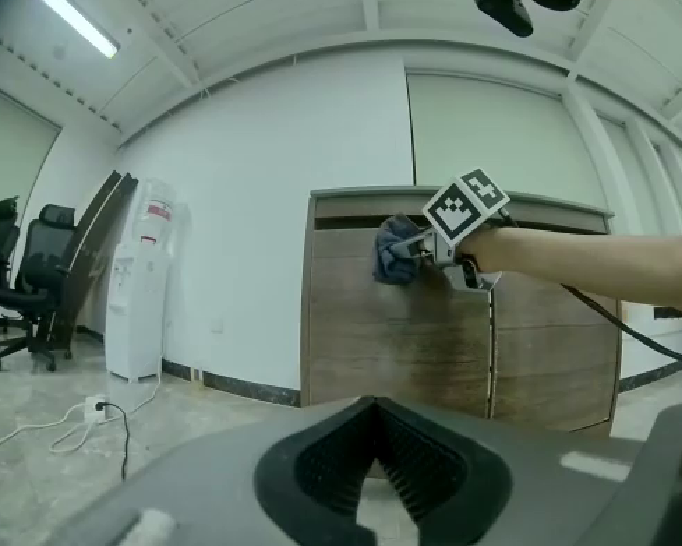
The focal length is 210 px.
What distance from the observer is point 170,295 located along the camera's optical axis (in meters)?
1.213

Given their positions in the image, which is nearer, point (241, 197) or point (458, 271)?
point (458, 271)

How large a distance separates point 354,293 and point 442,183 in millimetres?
1047

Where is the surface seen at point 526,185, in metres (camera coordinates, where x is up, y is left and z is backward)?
(0.577, -1.108, -0.960)

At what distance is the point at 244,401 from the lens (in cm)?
90.9

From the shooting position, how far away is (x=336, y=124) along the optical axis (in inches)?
46.51

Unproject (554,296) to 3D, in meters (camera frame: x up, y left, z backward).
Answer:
(-0.038, -0.432, -0.299)

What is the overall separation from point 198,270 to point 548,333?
157.3cm

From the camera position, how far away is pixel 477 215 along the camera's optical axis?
0.206 meters

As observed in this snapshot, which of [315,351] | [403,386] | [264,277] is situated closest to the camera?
[403,386]

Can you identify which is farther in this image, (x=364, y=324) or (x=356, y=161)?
(x=356, y=161)

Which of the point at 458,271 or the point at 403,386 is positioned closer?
the point at 458,271

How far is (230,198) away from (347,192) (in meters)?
1.101

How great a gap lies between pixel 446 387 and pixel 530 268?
25.6 centimetres

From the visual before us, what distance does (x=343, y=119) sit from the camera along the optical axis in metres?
1.182

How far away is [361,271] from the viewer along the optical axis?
40.4 centimetres

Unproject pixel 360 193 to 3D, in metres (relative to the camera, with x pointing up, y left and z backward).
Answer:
(0.170, -0.039, -0.435)

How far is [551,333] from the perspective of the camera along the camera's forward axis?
0.286 m

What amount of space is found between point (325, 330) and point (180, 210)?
5.233ft

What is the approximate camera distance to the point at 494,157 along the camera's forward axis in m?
1.044

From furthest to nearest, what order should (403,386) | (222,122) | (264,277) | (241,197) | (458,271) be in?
(222,122), (241,197), (264,277), (403,386), (458,271)

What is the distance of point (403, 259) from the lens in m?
0.352

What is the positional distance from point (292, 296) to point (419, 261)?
761mm
